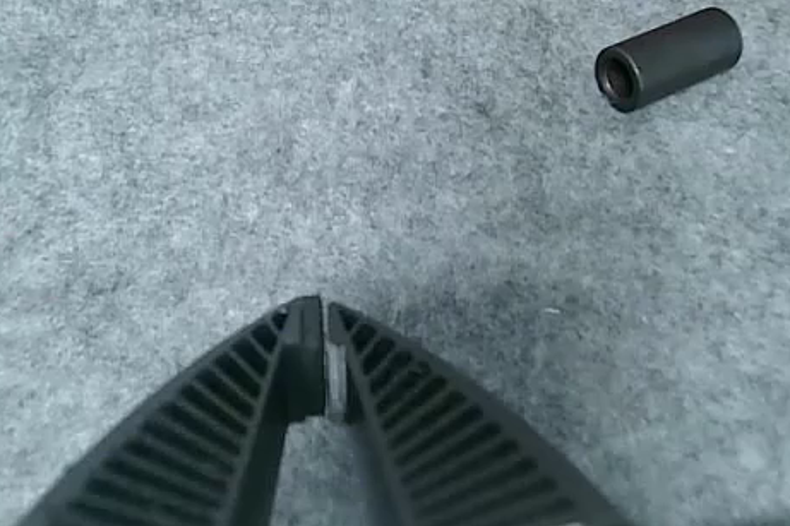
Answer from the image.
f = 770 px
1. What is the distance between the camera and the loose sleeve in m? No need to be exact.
0.20 m
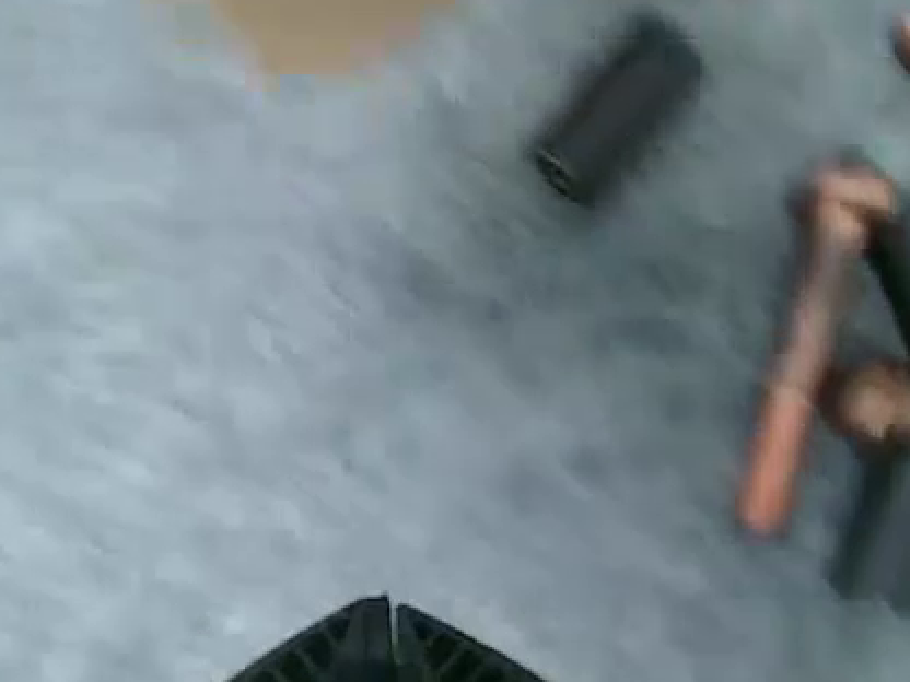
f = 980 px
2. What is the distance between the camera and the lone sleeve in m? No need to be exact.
0.19 m
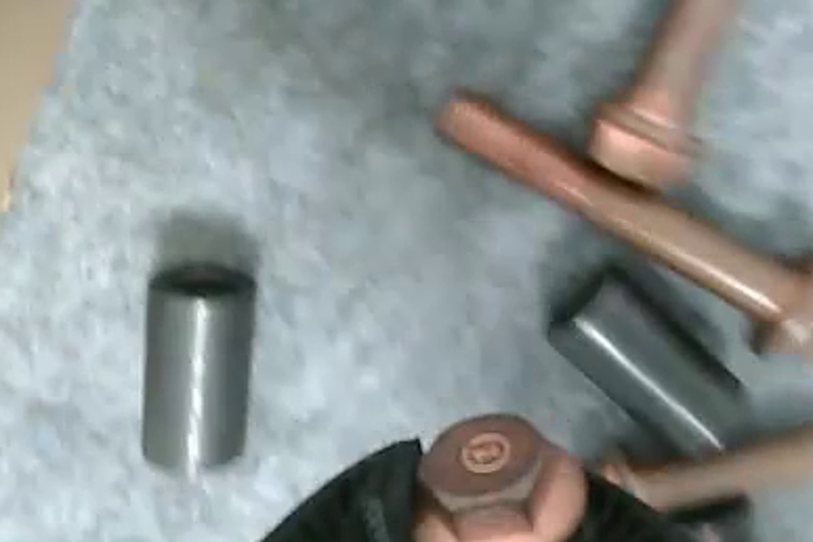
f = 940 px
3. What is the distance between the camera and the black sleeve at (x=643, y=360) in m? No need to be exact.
0.16 m
